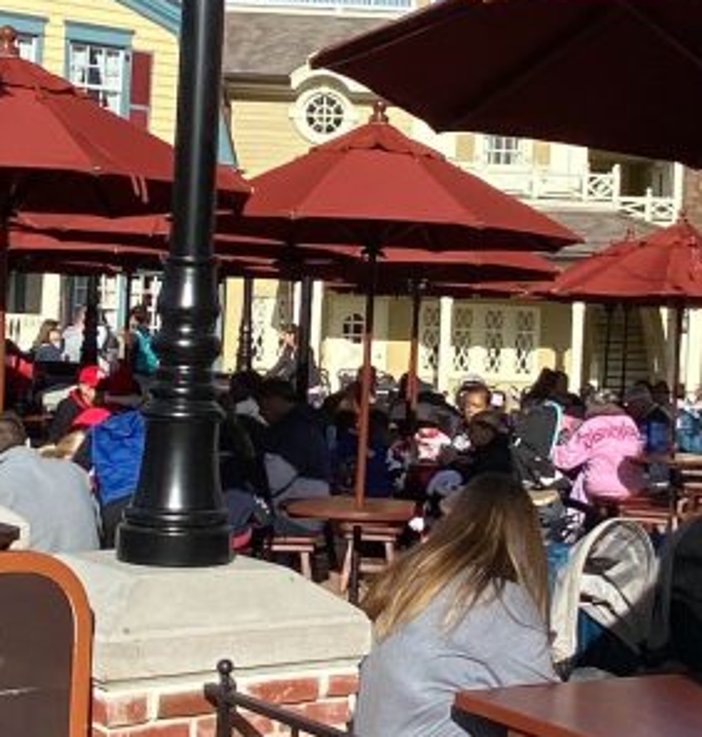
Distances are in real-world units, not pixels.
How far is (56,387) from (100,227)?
16.9 feet

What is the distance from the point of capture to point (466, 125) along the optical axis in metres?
4.45

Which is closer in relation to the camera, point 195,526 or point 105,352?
point 195,526

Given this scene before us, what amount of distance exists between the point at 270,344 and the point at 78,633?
29.3 meters

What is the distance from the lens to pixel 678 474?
12949mm

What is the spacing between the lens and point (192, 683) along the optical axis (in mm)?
3603

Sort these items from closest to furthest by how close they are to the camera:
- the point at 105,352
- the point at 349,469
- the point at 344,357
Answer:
the point at 349,469, the point at 105,352, the point at 344,357

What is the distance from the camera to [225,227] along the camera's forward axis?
966 cm

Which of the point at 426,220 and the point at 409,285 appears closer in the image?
the point at 426,220

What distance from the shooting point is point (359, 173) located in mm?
8098

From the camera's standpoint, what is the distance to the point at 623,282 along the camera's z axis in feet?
41.5

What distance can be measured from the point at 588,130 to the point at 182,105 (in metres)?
1.18

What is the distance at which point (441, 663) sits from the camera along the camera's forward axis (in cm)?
390

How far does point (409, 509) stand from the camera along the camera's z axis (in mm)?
8217

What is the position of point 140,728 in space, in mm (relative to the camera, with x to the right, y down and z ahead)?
(-485, 828, 3516)

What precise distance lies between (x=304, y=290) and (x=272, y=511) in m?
8.18

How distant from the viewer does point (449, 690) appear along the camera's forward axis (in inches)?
152

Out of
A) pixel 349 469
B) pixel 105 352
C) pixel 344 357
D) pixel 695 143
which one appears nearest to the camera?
pixel 695 143

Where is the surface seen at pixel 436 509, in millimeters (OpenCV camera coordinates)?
(534, 878, 9643)

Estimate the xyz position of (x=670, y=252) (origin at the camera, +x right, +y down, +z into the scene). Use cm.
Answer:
(263, -95, 1293)

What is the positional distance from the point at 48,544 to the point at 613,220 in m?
28.8

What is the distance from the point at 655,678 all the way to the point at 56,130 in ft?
14.2

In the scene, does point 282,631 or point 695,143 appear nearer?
point 282,631
